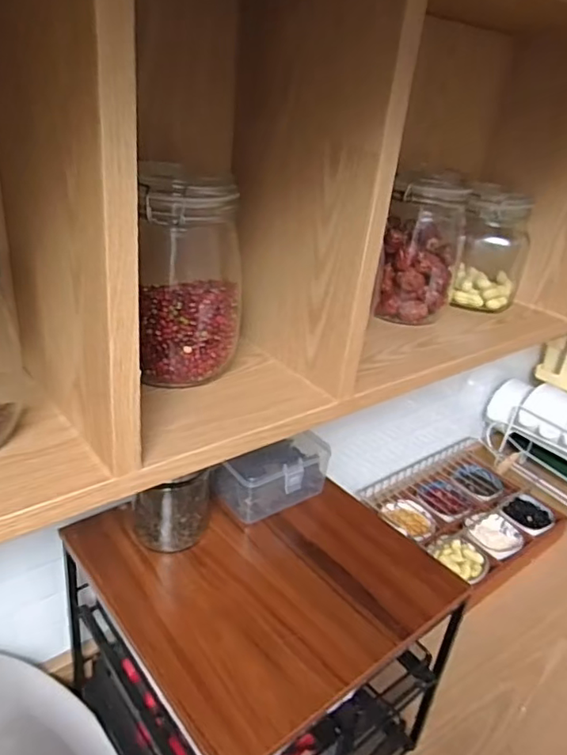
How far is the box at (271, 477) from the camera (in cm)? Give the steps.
Edge pixels: (215, 497), (330, 453)
Actual span ≈ 14.1 cm
Span in pixels = √((330 − 215)² + (497 − 453)²) = 123 px
Focal length ≈ 560 px
Depth = focal length × actual span ÷ span in pixels = 560 × 14.1 ÷ 123 = 64.2 cm
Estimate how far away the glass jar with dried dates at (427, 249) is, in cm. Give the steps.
Edge pixels: (436, 172), (410, 326)
Actual span ≈ 17.9 cm
Span in pixels = √((436 − 410)² + (326 − 172)²) = 156 px
Depth = focal length × actual span ÷ span in pixels = 560 × 17.9 ÷ 156 = 64.3 cm
